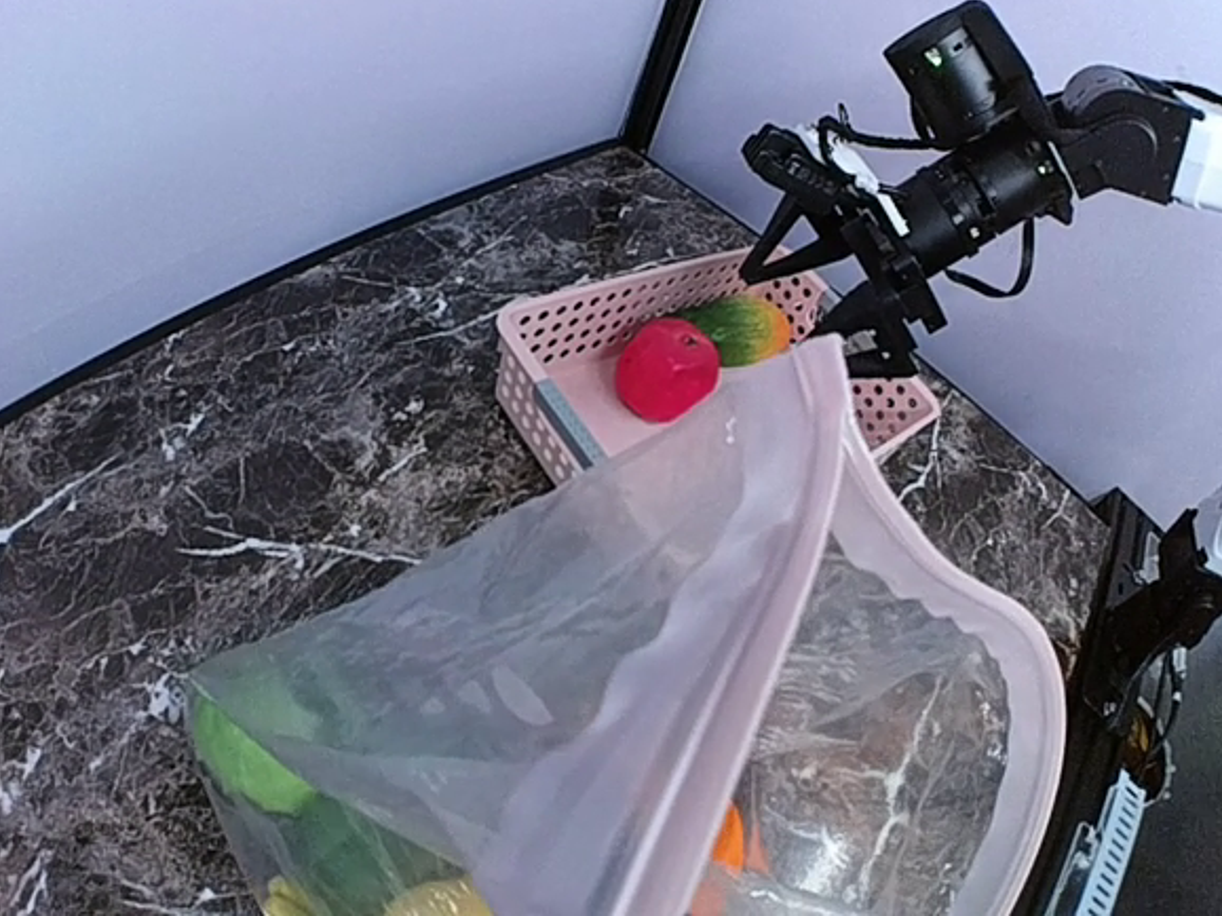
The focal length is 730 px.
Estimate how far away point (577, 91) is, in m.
0.748
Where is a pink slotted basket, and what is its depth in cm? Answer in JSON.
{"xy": [564, 336], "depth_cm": 52.9}
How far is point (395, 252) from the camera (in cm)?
60.8
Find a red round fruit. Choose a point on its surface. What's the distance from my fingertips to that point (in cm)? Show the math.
Where the fingertips would meet: at (590, 796), depth: about 9.2 cm
Red round fruit: at (667, 368), depth: about 50.3 cm
Forward = object depth - fingertip depth = 50.3 - 9.2 = 41.1 cm
Right of the fingertips: about 6.4 cm
Down from the fingertips: about -8.5 cm
Total distance = sqrt(forward^2 + right^2 + down^2) = sqrt(41.1^2 + 6.4^2 + (-8.5)^2) = 42.5 cm
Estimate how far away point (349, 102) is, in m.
0.532
